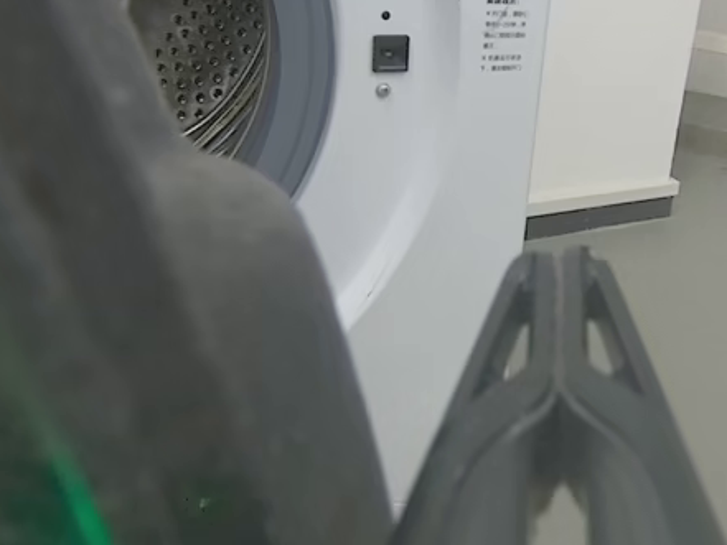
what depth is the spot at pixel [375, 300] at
21.6 inches
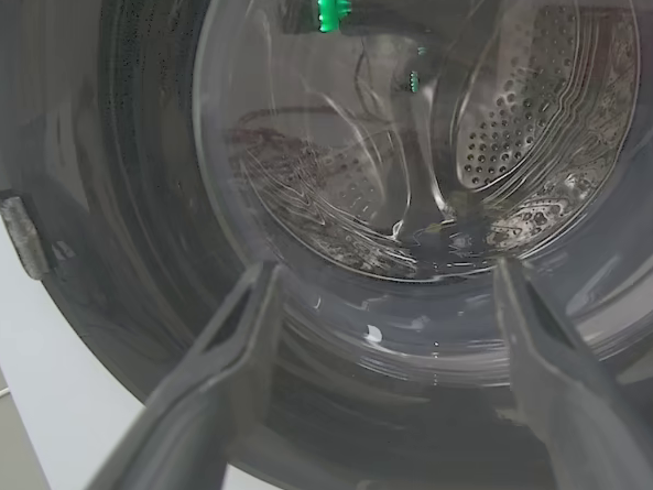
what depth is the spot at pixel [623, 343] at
13.3 inches
